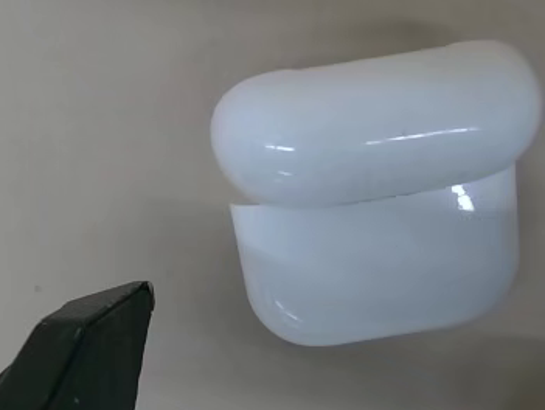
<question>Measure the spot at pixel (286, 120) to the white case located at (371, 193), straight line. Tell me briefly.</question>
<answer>1.7 centimetres</answer>
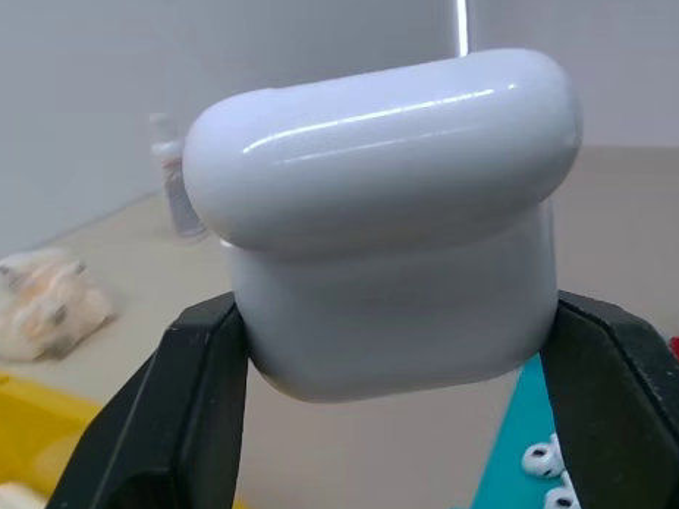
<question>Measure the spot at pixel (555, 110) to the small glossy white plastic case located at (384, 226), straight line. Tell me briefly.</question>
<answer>2.4 centimetres</answer>
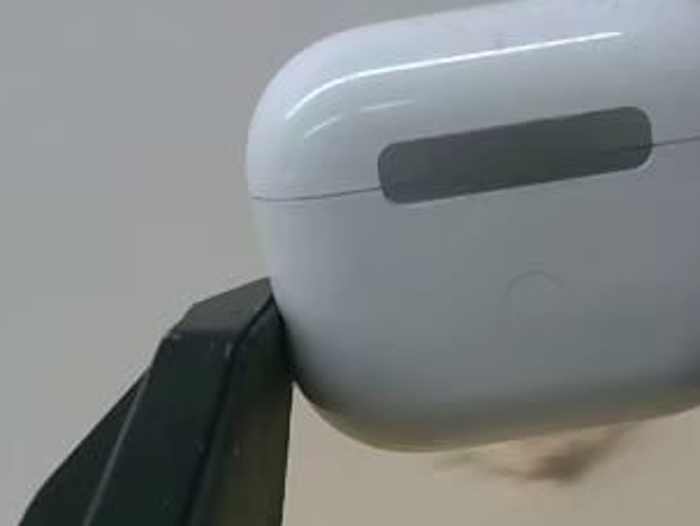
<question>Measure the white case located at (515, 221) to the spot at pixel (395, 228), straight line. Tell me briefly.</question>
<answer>1.1 centimetres</answer>
